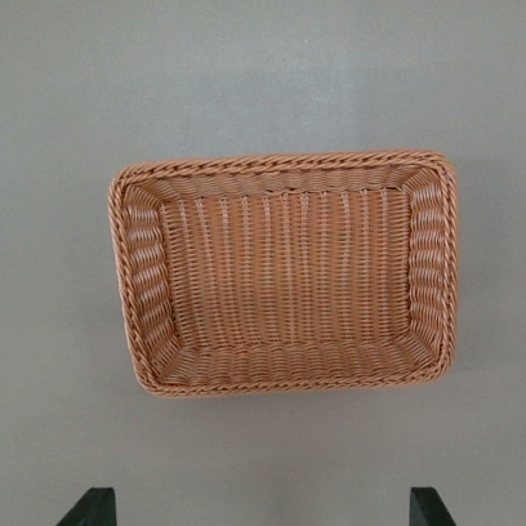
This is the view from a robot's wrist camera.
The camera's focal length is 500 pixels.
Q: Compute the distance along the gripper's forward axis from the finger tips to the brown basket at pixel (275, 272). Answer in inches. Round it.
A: 16 in
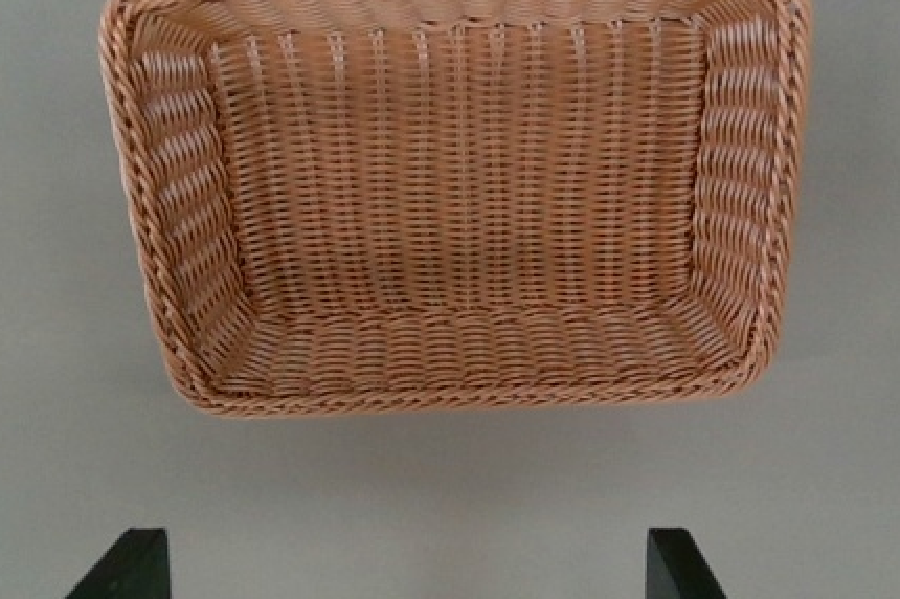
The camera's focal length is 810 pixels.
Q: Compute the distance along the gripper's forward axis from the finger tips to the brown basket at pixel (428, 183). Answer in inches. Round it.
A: 12 in
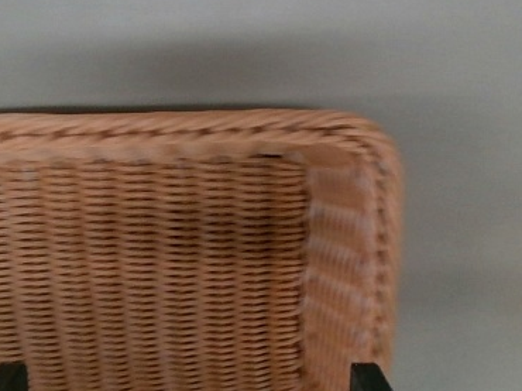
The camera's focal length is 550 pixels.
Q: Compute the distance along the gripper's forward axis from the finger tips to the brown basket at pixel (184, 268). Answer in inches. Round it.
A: 6 in
